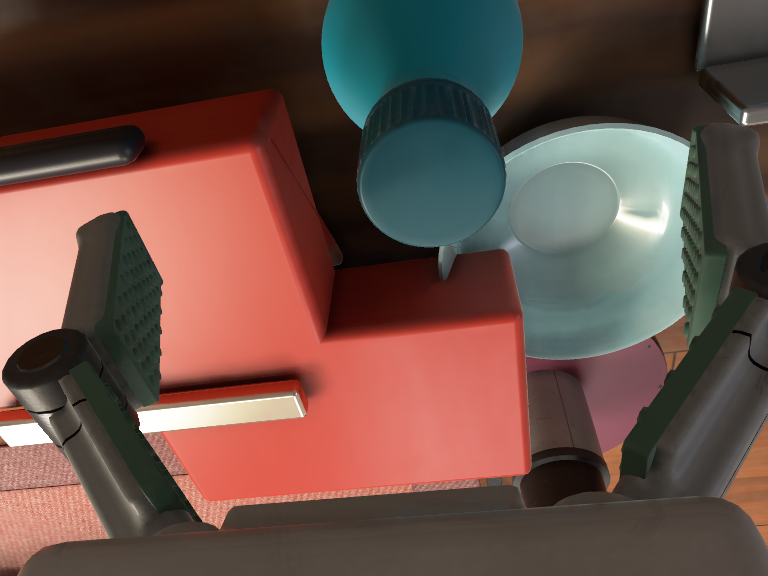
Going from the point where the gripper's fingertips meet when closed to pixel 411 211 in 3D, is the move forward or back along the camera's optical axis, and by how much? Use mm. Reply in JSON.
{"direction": "back", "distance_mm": 24}

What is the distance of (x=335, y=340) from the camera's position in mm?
312

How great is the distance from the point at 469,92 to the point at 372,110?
0.022 m

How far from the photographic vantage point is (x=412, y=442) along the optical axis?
1.189 feet

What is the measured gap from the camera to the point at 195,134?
0.845 feet

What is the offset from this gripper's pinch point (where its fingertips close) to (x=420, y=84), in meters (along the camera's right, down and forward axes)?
(0.004, -0.025, -0.022)

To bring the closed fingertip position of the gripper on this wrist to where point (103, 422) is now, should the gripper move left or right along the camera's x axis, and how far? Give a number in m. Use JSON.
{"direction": "left", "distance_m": 0.050}

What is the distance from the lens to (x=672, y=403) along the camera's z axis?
0.083m

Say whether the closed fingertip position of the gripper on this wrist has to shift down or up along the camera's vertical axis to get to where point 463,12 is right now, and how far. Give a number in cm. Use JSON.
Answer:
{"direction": "up", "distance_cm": 5.4}

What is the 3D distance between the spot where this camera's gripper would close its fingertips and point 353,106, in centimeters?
4.2

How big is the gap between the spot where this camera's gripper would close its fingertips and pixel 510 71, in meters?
0.062

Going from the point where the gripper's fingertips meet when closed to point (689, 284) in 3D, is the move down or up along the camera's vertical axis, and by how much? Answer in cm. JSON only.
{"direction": "down", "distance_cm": 1.9}

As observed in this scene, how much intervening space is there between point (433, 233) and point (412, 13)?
0.212ft

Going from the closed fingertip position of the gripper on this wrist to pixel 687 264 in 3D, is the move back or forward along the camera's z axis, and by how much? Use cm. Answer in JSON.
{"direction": "back", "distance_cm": 3.2}

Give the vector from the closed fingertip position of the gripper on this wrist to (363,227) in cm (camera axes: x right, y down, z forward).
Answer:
(-1.7, -1.7, 21.7)

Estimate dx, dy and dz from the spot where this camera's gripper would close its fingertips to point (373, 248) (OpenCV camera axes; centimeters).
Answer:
(-1.1, -0.5, 22.7)

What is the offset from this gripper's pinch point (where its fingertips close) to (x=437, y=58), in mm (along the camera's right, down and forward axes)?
(9, -37, -6)

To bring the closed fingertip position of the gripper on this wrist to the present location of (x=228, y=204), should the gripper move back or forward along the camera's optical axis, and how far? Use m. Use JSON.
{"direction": "forward", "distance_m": 0.104}

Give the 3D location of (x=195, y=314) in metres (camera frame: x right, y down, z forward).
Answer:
(-0.094, 0.013, 0.302)
